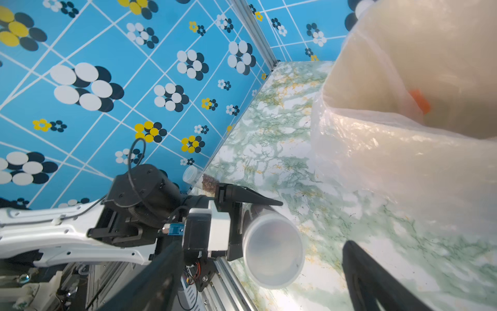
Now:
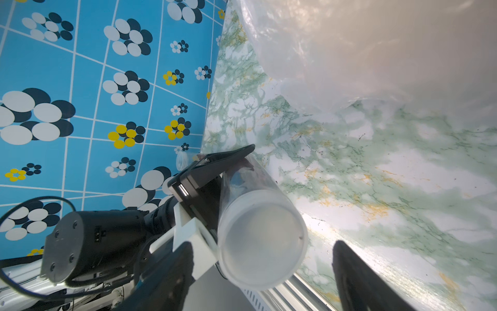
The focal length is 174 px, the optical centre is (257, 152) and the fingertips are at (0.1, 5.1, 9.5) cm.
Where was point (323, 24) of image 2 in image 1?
[365, 150]
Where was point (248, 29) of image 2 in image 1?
[317, 128]
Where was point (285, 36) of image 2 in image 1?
[341, 143]
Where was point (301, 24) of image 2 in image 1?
[354, 144]
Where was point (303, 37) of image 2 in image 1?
[351, 149]
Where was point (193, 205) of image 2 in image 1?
[221, 207]
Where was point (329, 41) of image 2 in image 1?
[365, 158]
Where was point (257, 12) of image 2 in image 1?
[331, 126]
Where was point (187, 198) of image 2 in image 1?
[220, 201]
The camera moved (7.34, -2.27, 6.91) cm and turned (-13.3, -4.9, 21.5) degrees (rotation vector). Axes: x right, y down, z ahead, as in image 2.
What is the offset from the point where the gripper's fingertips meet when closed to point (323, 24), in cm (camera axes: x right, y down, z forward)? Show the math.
Match in image 1: (365, 150)
Lens distortion: small
With the camera's turn undone = (365, 150) rotated by (13.3, 4.9, -21.5) degrees = (377, 60)
Disparity in x = 377 - 323 = 54 px
Pixels from centre = 377 - 257 = 120 px
Depth = (focal length × move right - pixels from centre × move ahead) / disparity = (174 × 7.34 - 120 × 6.91) / 54 = (1277.16 - 829.2) / 54 = 447.96 / 54 = 8.3 cm
Right of the camera ≈ 3.1 cm
Down from the camera ≈ -5.7 cm
Offset = (right, down, depth) - fingertips = (3.1, -5.7, 8.3) - (0.1, 5.1, 9.5) = (3.0, -10.8, -1.2) cm
Is that point where the fingertips would close? no
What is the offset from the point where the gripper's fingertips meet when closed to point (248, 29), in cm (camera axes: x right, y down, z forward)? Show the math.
Match in image 1: (317, 128)
Lens distortion: small
With the camera's turn undone = (317, 128) rotated by (13.3, 4.9, -21.5) degrees = (317, 58)
Disparity in x = 317 - 248 = 69 px
Pixels from centre = 317 - 257 = 60 px
Depth = (focal length × move right - pixels from centre × move ahead) / disparity = (174 × 7.34 - 60 × 6.91) / 69 = (1277.16 - 414.6) / 69 = 862.56 / 69 = 12.5 cm
Right of the camera ≈ -0.7 cm
Down from the camera ≈ -8.2 cm
Offset = (right, down, depth) - fingertips = (-0.7, -8.2, 12.5) - (0.1, 5.1, 9.5) = (-0.8, -13.3, 3.0) cm
Is that point where the fingertips would close? no
